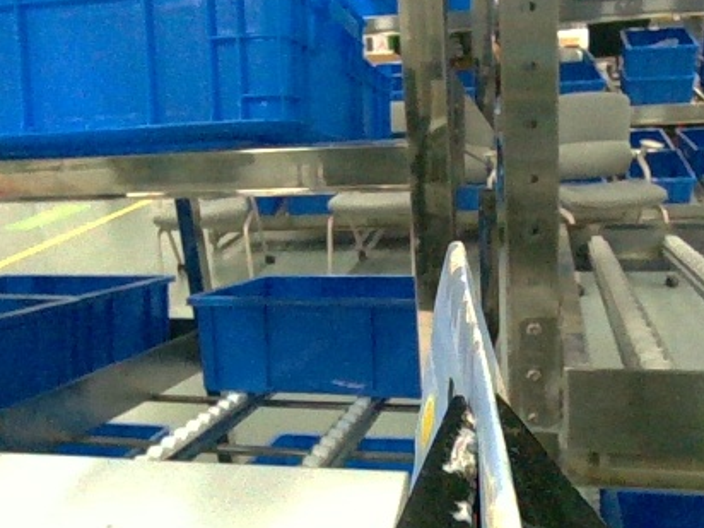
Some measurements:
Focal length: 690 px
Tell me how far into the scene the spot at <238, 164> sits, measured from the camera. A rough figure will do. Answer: 65 cm
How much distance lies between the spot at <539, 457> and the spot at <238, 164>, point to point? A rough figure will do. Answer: 59 cm
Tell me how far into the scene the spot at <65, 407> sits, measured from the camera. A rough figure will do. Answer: 112 cm
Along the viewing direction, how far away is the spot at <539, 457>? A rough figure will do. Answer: 8 cm
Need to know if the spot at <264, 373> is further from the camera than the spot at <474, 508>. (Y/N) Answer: Y
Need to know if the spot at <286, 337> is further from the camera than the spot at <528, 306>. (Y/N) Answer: Y
